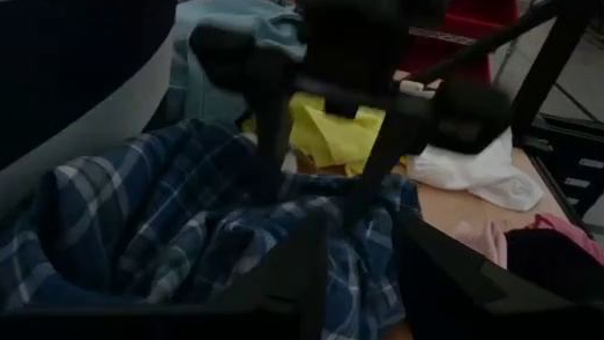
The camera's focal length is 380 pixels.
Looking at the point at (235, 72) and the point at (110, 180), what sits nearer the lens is the point at (110, 180).
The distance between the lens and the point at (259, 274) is 7 cm.
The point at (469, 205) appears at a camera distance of 45 cm.
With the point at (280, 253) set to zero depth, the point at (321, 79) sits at 14 cm.
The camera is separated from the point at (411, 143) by 21 cm.
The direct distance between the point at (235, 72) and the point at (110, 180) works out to 10 cm.
